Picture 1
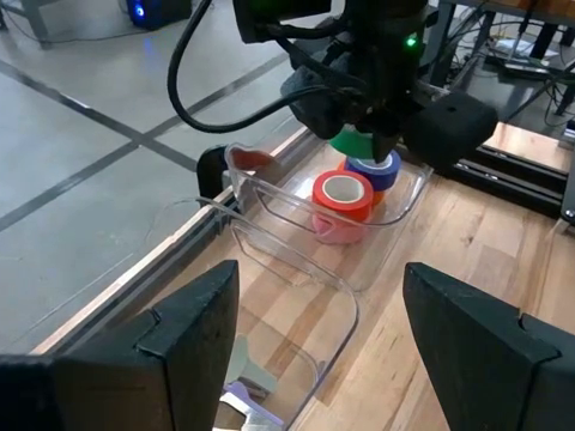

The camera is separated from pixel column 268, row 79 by 8 ft.
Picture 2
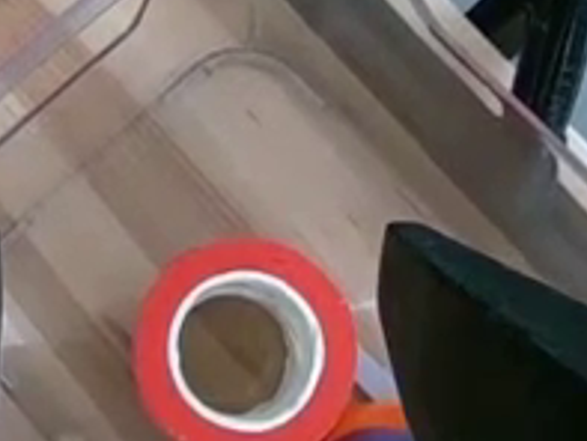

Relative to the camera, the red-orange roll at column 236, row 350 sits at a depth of 1 ft.
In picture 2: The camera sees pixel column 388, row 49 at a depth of 1 ft.
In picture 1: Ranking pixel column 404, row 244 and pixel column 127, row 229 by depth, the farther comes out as pixel column 127, row 229.
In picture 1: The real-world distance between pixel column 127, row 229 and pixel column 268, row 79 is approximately 5 ft.
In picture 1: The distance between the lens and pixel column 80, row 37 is 9 ft.
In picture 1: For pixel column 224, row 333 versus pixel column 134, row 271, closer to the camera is pixel column 224, row 333.
